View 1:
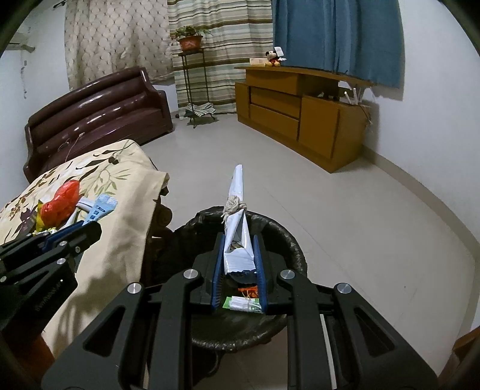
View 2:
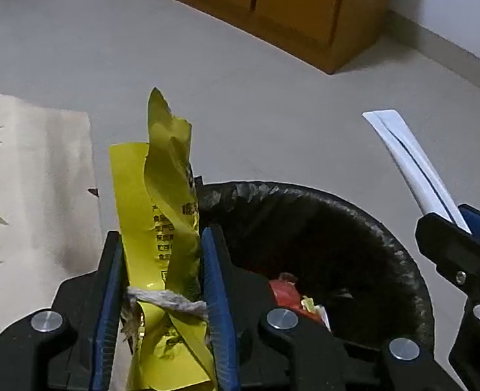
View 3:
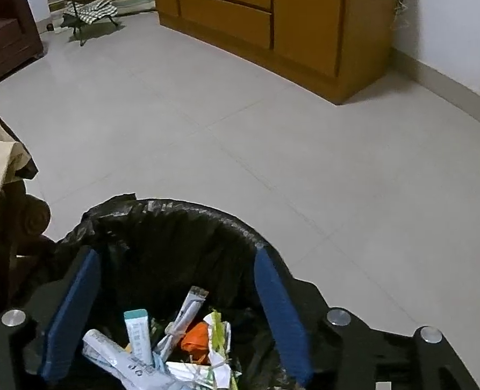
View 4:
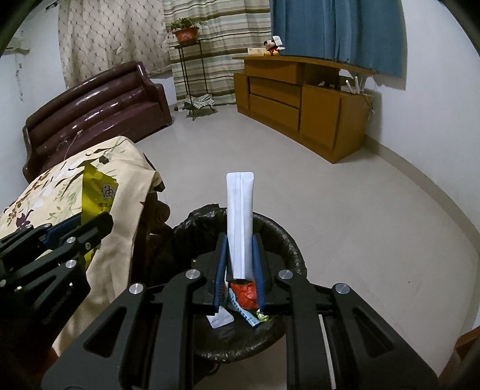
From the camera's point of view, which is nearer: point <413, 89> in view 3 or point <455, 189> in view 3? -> point <455, 189> in view 3
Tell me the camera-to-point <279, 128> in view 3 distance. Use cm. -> 115.7
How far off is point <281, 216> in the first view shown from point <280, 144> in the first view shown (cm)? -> 84.6
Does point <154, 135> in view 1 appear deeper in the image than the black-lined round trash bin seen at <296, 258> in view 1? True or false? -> True
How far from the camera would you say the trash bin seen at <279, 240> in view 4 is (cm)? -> 26.7
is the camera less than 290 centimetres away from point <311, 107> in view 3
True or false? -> True
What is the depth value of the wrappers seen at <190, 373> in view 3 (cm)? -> 28.0
